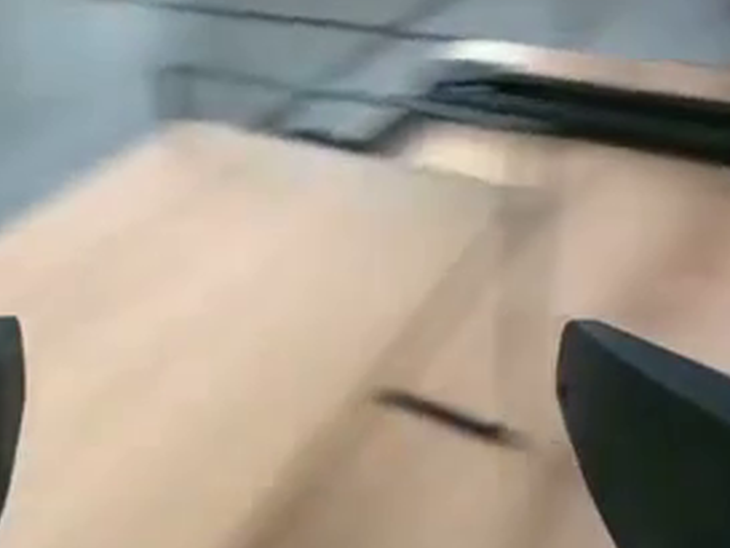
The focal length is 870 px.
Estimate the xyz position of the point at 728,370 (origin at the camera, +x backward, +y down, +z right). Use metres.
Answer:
(-0.587, 0.058, 0.221)

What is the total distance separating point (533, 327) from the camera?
0.622 metres

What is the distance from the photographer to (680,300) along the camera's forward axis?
0.651 metres

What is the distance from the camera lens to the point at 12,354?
3.77 inches

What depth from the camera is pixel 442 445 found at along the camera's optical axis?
20.59 inches

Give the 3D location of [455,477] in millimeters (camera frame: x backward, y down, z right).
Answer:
(-501, 111, 47)

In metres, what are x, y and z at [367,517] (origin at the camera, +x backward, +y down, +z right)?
(-0.473, 0.127, -0.001)

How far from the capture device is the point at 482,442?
525 mm

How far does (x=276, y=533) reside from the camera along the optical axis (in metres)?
0.459

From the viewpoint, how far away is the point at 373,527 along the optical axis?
46.8cm

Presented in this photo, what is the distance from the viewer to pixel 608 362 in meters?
0.102

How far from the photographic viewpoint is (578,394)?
0.108m
